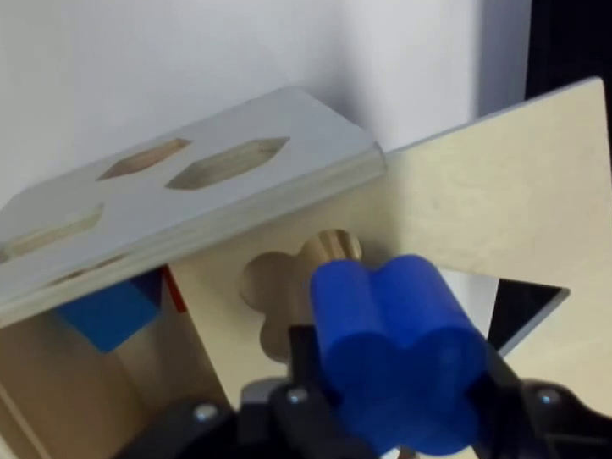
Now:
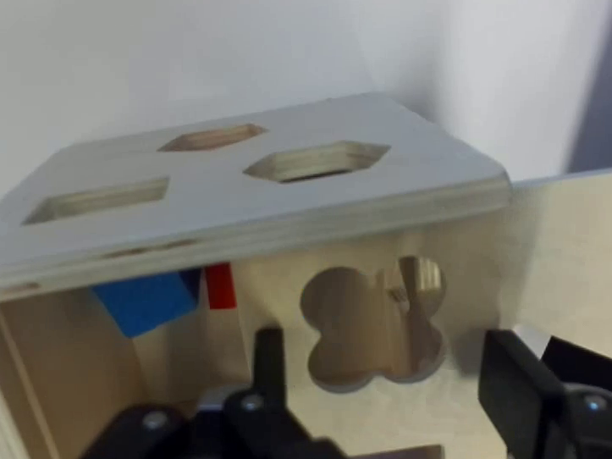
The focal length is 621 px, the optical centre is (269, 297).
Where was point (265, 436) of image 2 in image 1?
on the gripper
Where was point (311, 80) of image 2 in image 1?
[229, 87]
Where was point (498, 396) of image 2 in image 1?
moved
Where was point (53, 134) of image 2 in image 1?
[5, 182]
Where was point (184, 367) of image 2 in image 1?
[171, 372]
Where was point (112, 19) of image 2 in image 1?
[35, 68]
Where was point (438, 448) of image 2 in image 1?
moved
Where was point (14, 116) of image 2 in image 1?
out of view
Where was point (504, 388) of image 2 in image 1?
moved
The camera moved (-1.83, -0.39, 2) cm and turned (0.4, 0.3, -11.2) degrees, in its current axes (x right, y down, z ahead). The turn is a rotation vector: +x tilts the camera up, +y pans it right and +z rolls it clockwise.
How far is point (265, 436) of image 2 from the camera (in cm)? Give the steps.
Same point in image 1: it moves with the camera, so can't triangulate
Estimated depth ≈ 11.1 cm
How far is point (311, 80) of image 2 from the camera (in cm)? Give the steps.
Same point in image 1: (229, 87)
Lens distortion: small
Corrected for the turn = (229, 87) rotated by (-0.4, -0.3, 11.2) degrees = (267, 88)
Disparity in x = 267 - 311 = -44 px
Pixels from centre = 267 - 269 = -2 px
Depth = (focal length * move right - pixels from centre * move ahead) / disparity = (621 * (-1.83) - (-2) * 2) / (-44) = (-1136.43 - (-4)) / (-44) = -1132.43 / (-44) = 25.7 cm
